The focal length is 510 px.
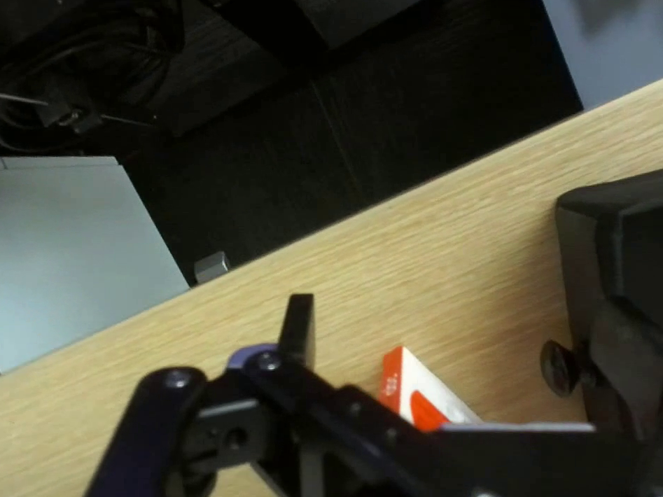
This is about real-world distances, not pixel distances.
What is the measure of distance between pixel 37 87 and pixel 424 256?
0.299 metres

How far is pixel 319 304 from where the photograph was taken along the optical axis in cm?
26.0

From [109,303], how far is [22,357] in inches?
8.00

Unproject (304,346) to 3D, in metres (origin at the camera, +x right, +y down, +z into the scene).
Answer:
(-0.007, 0.024, 0.127)

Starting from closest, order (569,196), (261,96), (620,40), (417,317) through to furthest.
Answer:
(569,196), (417,317), (620,40), (261,96)

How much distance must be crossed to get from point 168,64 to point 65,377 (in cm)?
32.2

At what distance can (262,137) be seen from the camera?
1.055 metres

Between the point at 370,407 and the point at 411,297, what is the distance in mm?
163

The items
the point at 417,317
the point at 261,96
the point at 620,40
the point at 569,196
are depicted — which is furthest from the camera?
the point at 261,96

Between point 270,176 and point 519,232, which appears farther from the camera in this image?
point 270,176

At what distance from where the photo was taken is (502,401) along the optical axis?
0.834ft

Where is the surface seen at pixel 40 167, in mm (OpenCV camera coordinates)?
(-453, -126, 832)

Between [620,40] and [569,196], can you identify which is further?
[620,40]

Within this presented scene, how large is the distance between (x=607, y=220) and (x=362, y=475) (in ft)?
0.456

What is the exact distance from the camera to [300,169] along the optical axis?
1.059m

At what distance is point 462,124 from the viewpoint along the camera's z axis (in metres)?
0.988

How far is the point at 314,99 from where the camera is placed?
1.024 m

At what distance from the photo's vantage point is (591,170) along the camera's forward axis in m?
0.226

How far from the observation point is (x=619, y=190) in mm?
199

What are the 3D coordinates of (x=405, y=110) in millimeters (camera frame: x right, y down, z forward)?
(144, -270, 1001)

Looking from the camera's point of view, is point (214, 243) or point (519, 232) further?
point (214, 243)

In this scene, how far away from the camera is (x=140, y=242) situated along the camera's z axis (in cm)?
100.8

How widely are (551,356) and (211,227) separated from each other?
945 millimetres
